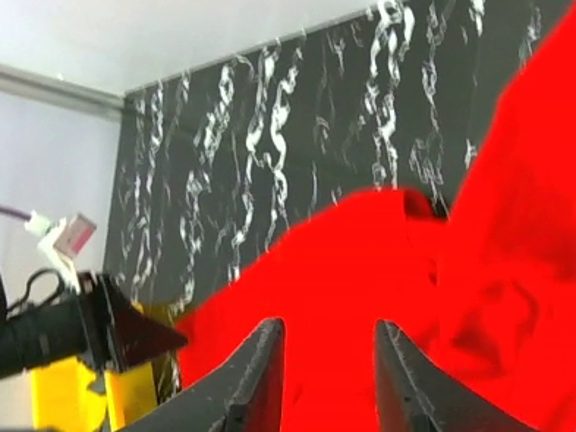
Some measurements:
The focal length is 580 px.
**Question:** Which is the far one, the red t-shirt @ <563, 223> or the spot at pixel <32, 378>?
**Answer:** The spot at pixel <32, 378> is further away.

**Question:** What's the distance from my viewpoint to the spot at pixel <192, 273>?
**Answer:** That's 25.7 in.

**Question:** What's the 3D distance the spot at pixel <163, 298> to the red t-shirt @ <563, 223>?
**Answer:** Close to 19.5 in.

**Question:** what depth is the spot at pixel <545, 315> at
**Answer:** 11.9 in or so.

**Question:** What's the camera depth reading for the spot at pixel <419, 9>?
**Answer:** Close to 17.7 in.

